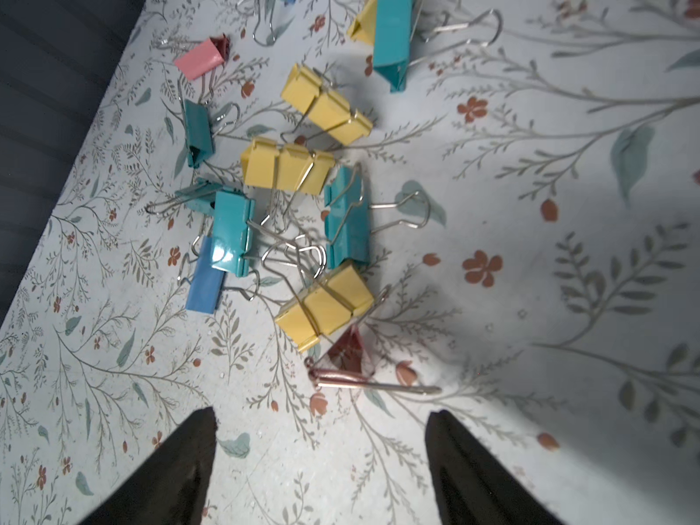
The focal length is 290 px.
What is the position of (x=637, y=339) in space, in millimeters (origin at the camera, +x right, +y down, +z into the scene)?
(106, 26, 120)

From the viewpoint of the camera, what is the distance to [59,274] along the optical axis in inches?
12.96

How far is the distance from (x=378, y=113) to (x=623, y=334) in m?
0.15

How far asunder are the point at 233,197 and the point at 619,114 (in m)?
0.20

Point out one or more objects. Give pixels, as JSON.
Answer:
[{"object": "pink clip", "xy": [345, 354]}]

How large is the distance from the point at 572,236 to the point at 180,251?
0.26 metres

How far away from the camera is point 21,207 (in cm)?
36.7

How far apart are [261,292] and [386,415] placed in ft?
0.35

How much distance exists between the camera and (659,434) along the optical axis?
11.4cm

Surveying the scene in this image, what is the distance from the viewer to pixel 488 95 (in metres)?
0.16

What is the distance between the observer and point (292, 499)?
16.2 cm

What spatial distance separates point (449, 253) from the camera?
15.3 centimetres

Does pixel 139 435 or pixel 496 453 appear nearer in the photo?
pixel 496 453

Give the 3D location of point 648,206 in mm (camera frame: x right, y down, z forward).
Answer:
(116, -20, 126)

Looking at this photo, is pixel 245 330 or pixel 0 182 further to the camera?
pixel 0 182

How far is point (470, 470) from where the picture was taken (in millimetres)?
73

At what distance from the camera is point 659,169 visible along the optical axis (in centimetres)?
12.7

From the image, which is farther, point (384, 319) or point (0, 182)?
point (0, 182)
